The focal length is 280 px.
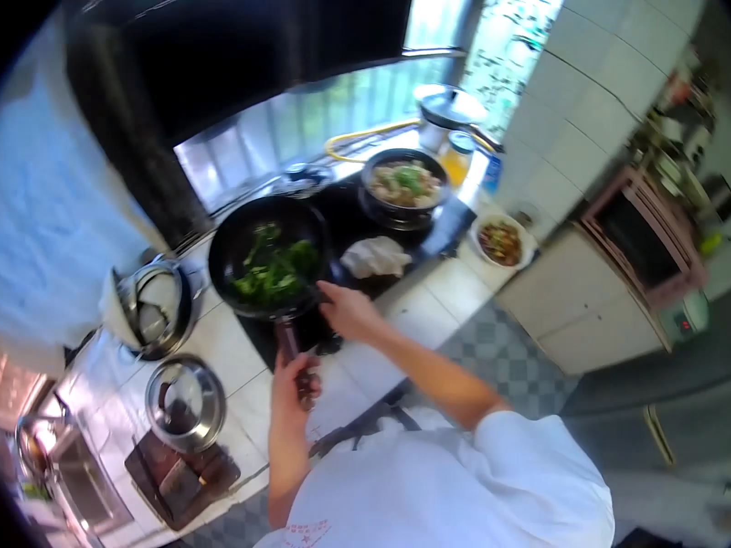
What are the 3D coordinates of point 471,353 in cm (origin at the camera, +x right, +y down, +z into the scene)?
(55.0, 41.5, 136.0)

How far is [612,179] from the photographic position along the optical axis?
54.2 cm

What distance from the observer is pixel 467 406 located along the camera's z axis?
0.349 m

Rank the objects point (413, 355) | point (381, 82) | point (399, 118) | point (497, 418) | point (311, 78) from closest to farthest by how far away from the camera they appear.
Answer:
point (497, 418) → point (413, 355) → point (311, 78) → point (381, 82) → point (399, 118)

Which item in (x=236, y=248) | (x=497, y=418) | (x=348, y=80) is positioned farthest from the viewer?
(x=348, y=80)

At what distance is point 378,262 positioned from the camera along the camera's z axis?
24.63 inches

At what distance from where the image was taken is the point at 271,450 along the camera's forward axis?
0.335 metres

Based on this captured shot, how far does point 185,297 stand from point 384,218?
561 millimetres

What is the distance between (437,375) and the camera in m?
0.358

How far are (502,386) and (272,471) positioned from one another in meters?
1.332

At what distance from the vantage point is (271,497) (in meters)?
0.304

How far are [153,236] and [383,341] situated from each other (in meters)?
0.668

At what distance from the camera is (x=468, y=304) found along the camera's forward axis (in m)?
0.709

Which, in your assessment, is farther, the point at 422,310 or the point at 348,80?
the point at 348,80

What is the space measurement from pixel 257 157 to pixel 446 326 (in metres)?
0.765

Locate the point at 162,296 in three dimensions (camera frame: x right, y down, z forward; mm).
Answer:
(-489, 50, 546)

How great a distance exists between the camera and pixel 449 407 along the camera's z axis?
364mm

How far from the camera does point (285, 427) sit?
13.49 inches

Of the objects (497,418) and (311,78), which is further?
(311,78)

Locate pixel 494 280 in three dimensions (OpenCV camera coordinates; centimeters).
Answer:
(35.6, 1.6, 72.2)

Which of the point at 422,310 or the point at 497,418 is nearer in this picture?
the point at 497,418

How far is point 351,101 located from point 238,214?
60.9cm

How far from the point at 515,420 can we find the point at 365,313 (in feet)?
0.829
